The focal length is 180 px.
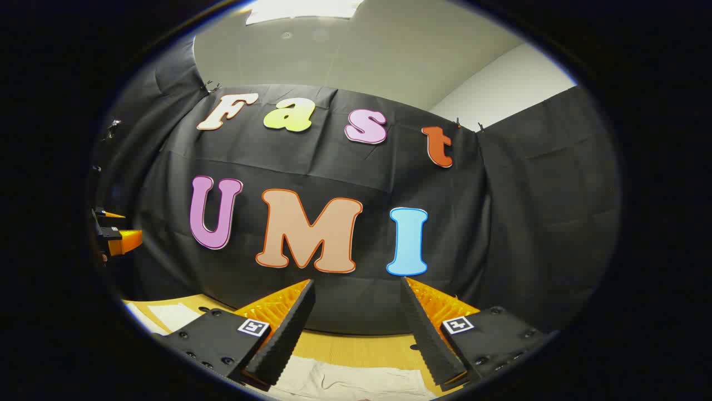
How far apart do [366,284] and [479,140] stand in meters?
1.349

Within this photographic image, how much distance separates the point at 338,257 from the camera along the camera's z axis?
60.4 cm

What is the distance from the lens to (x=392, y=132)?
0.813m

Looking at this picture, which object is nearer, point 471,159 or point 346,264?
point 346,264

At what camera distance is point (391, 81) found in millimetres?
2056

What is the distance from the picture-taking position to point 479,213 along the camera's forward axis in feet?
2.679

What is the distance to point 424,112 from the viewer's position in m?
0.938

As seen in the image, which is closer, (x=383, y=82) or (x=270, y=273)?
(x=270, y=273)

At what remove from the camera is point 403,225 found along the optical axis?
2.227ft

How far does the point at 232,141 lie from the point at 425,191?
0.878m

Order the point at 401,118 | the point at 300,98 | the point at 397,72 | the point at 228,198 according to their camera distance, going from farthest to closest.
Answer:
the point at 397,72 → the point at 401,118 → the point at 300,98 → the point at 228,198

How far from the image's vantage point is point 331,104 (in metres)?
0.774

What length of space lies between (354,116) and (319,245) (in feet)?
2.250

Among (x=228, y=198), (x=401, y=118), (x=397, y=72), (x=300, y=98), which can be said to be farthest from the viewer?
(x=397, y=72)

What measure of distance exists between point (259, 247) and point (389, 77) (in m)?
2.819

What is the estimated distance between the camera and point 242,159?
580 millimetres

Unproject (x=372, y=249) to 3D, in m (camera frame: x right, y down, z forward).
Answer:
(0.060, 0.183, 0.638)

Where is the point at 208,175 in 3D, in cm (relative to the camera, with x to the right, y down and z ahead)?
(-58.2, -13.2, 51.2)

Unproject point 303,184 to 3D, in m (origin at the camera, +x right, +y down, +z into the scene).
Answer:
(-0.198, -0.088, 0.638)

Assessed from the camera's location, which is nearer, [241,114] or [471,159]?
[241,114]

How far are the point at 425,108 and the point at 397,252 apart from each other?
3.221 metres

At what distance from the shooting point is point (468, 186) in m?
0.843

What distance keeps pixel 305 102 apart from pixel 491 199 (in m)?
1.197
